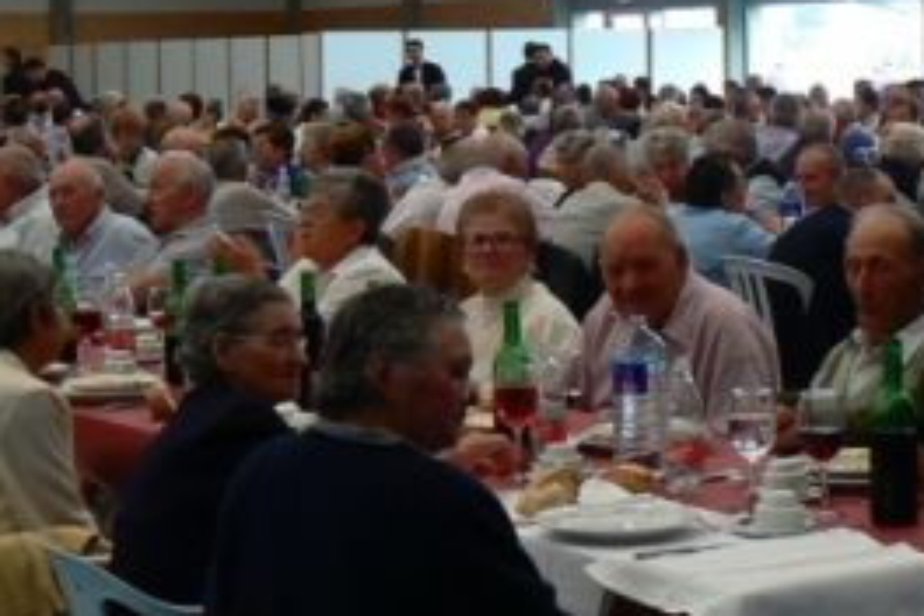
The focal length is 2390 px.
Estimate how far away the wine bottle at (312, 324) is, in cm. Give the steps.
Edge pixels: (301, 269), (314, 363)
Real size ≈ 24.5 cm
Apparent size = √((314 - 301)² + (363 - 269)²) = 95 px
Distance = focal length × real size / apparent size = 2390 × 24.5 / 95 = 616.4 cm
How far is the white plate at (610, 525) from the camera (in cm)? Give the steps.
Edge pixels: (543, 530), (695, 516)
Real size ≈ 24.8 cm
Apparent size = √((695 - 543)² + (530 - 516)²) = 153 px
Distance = focal length × real size / apparent size = 2390 × 24.8 / 153 = 387.4 cm
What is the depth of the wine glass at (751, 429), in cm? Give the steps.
Edge pixels: (751, 390), (749, 482)
Real size ≈ 17.7 cm
Apparent size = √((751 - 749)² + (482 - 390)²) = 92 px
Distance = focal length × real size / apparent size = 2390 × 17.7 / 92 = 459.8 cm
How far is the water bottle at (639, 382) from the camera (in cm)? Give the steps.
Edge pixels: (639, 319), (639, 461)
Real size ≈ 28.4 cm
Apparent size = 461 - 319 = 142 px
Distance = focal length × real size / apparent size = 2390 × 28.4 / 142 = 478.0 cm
